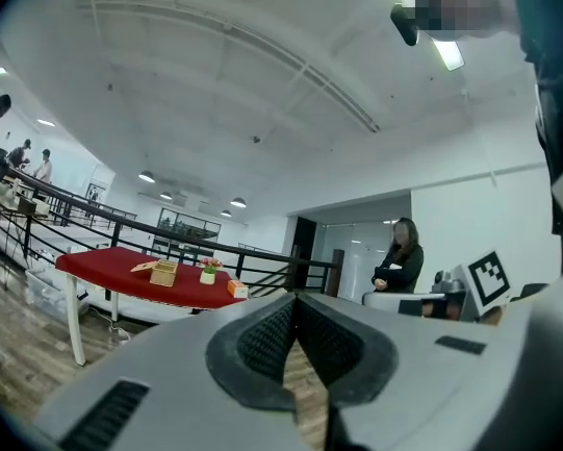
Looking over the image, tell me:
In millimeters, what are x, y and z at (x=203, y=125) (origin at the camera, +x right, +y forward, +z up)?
(-2096, 3458, 2580)

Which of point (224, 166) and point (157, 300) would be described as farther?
point (224, 166)

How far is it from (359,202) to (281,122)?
229.1 centimetres

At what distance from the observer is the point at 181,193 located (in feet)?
22.071

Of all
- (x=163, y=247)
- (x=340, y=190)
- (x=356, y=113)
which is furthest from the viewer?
(x=163, y=247)

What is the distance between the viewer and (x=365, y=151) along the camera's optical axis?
8.038ft

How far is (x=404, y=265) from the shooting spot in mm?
1031

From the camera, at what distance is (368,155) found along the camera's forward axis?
237.9 centimetres

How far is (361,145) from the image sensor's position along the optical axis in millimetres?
2560

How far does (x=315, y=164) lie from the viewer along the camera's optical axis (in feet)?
12.253

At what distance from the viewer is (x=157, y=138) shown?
405.8 cm

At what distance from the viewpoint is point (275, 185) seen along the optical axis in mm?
5592

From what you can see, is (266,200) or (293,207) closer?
(293,207)

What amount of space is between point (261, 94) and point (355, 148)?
209.6 cm

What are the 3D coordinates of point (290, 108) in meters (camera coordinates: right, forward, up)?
(0.152, 2.577, 2.259)

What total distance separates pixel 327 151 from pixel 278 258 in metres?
2.857

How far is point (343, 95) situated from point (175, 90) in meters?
3.424

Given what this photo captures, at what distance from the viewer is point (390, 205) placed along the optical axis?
281.9 cm

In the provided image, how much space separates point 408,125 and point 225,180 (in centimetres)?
663.0

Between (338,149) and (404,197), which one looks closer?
(404,197)

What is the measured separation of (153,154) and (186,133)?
101.54 inches

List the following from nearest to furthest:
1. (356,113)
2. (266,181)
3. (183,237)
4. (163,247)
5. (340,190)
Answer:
(183,237), (356,113), (340,190), (266,181), (163,247)

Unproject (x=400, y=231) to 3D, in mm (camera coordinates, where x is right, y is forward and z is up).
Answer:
(1073, 1206, -72)
